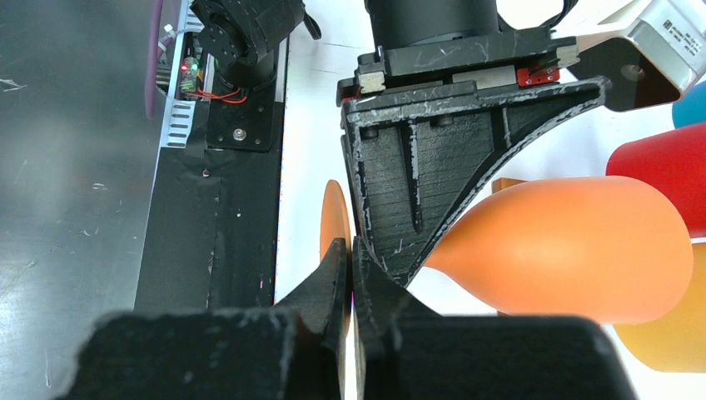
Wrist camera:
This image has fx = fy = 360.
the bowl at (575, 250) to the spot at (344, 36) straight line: 41.1 cm
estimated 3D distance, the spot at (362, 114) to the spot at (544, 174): 41.9 cm
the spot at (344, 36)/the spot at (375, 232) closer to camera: the spot at (375, 232)
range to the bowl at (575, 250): 13.9 cm
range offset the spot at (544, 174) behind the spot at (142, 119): 8.5 cm
